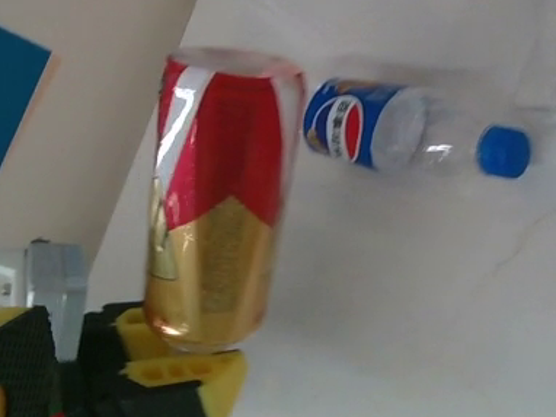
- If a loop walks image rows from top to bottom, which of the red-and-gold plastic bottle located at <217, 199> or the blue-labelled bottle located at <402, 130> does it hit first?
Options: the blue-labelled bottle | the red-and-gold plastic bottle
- the blue-labelled bottle
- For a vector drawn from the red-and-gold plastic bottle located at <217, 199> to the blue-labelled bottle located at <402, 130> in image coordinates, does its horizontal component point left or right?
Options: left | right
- right
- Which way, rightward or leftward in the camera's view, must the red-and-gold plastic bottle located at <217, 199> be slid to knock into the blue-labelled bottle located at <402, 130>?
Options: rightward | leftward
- rightward
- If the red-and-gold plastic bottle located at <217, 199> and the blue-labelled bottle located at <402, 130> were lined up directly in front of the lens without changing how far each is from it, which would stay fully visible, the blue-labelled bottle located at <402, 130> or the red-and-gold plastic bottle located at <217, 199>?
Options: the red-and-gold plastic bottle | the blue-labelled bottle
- the red-and-gold plastic bottle
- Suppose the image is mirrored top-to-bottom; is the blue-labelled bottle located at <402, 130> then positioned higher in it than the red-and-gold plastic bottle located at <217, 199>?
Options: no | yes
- no
